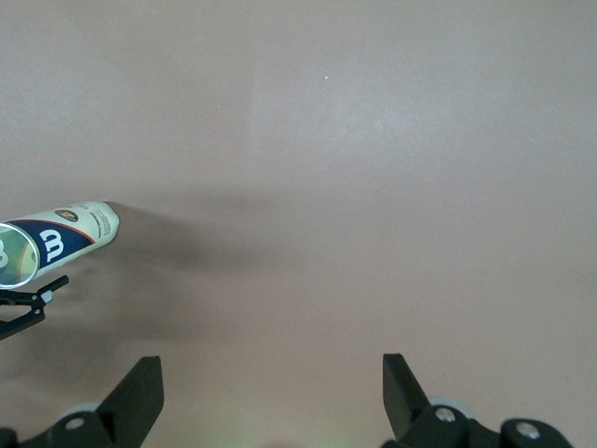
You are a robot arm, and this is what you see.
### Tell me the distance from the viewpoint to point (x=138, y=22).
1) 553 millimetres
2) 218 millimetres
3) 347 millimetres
1)

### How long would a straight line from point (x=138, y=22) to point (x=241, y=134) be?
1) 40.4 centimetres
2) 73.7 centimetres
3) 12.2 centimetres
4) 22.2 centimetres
4)

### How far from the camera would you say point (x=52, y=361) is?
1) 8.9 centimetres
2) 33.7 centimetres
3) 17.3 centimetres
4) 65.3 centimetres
4)

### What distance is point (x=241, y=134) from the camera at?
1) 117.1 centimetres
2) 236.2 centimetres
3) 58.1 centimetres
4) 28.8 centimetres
3)

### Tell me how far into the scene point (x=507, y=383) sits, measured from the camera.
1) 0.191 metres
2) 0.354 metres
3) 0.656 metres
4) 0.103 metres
3)

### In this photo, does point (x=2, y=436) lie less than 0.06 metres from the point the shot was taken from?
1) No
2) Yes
1)

